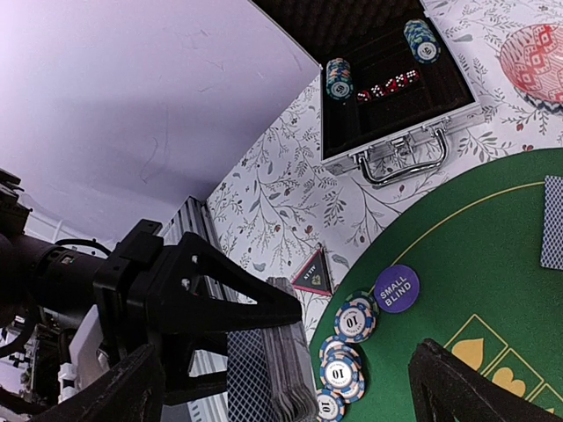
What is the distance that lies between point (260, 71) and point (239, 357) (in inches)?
20.66

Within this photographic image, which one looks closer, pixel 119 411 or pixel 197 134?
pixel 119 411

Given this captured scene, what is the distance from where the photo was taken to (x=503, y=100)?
0.26 meters

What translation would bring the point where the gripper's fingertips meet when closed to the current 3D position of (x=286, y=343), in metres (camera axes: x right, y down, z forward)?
(0.000, 0.013, 0.044)

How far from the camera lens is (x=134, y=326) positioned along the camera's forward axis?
0.12m

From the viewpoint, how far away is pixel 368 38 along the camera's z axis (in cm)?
39.8

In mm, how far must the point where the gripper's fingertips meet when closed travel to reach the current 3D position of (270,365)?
40

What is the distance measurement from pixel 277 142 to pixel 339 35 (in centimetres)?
21.0

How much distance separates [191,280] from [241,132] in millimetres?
511

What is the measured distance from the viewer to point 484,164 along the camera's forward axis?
25.1 cm

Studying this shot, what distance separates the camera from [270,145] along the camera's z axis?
522 mm

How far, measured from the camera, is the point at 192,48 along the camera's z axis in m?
0.47

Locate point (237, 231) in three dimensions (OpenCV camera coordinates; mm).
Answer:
(-73, 36, 478)

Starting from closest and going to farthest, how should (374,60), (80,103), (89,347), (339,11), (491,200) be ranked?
(89,347) → (491,200) → (339,11) → (374,60) → (80,103)

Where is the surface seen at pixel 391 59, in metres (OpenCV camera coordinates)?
(0.160, -0.224, 0.390)

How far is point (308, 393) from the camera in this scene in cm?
11.6

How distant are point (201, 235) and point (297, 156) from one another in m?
0.24

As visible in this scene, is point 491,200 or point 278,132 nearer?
point 491,200

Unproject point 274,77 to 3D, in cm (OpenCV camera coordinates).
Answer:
(-1.7, -26.3, 56.1)

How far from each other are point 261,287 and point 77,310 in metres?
0.10

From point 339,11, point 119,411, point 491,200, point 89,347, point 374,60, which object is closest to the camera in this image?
point 119,411

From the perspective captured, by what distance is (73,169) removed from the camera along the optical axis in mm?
510

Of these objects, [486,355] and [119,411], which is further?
[486,355]

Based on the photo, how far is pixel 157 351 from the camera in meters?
0.14

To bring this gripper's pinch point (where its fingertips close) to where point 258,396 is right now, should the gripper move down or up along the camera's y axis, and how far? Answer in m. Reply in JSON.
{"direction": "down", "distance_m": 0.039}

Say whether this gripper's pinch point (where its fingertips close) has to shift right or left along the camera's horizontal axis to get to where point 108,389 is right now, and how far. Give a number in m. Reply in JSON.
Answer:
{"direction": "left", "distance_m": 0.049}

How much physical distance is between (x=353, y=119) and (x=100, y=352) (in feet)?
1.24
